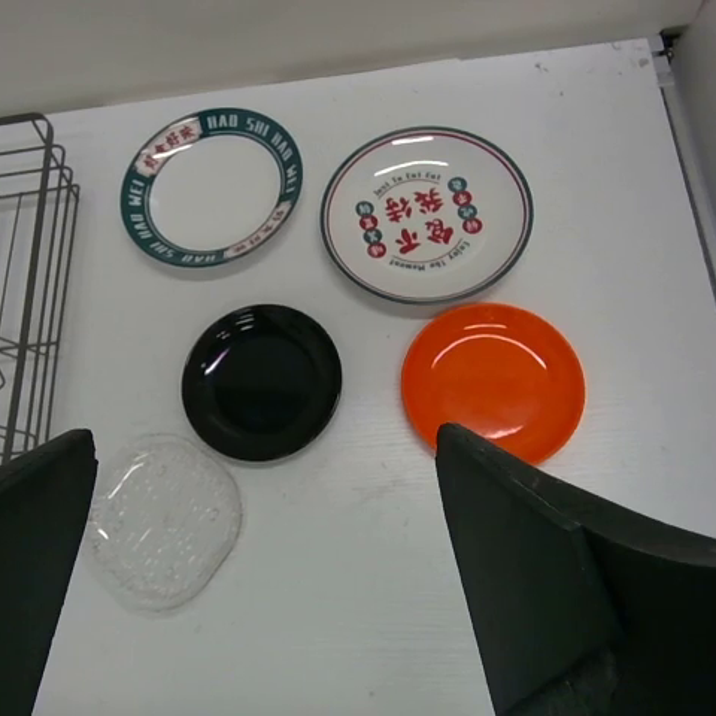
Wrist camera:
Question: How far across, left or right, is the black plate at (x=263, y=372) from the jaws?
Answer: 0.5 inches to the left

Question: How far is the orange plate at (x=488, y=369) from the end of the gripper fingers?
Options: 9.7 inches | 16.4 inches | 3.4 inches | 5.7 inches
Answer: 16.4 inches

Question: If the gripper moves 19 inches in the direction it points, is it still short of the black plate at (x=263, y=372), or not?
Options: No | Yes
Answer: No

